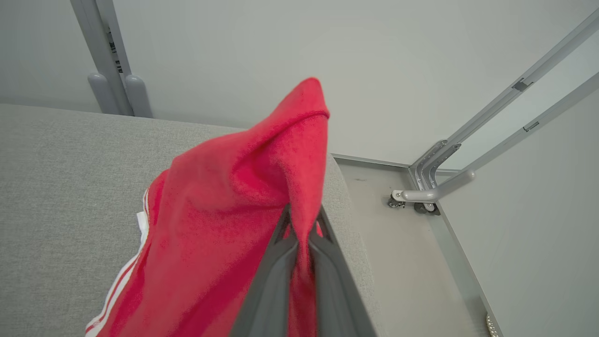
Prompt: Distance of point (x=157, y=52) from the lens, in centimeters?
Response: Roughly 49.8 centimeters

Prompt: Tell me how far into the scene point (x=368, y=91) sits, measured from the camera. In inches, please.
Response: Roughly 24.5 inches

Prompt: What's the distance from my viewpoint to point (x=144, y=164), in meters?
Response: Roughly 0.290 meters

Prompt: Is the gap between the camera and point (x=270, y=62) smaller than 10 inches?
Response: No

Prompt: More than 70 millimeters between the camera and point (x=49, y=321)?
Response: Yes

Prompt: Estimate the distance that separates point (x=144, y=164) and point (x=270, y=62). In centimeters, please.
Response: Roughly 38.2 centimeters

